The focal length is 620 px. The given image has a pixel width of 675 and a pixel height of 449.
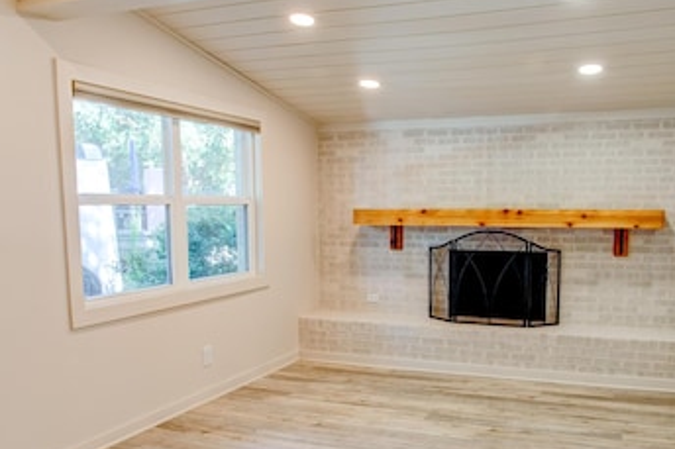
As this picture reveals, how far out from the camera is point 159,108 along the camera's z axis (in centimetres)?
392

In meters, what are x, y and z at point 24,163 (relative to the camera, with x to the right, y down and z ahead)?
(-1.43, -0.26, 3.11)

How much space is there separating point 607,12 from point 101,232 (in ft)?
9.61

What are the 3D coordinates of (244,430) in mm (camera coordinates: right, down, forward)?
(-545, 1230, 3644)

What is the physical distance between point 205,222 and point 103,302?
1.07m

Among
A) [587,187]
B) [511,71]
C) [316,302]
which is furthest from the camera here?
[316,302]

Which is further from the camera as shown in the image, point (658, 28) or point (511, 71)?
point (511, 71)

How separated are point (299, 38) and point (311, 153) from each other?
6.08ft

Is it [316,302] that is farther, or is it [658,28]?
[316,302]

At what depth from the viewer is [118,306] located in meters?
3.58

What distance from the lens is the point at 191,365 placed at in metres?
4.14

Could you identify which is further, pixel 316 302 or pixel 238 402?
pixel 316 302

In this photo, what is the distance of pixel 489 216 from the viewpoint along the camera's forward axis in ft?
16.3

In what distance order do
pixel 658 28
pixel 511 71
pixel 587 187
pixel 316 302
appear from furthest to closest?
pixel 316 302 → pixel 587 187 → pixel 511 71 → pixel 658 28

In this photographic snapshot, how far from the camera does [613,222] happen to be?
4.55 metres

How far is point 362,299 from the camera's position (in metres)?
5.68

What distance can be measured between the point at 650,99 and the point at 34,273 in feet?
13.4

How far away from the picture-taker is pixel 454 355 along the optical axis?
4889mm

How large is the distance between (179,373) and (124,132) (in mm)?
1507

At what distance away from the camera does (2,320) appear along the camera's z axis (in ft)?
9.73

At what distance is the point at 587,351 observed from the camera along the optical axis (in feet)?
14.6

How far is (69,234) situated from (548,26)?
8.91 ft

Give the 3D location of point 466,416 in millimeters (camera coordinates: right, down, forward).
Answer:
(823, 1230, 3776)
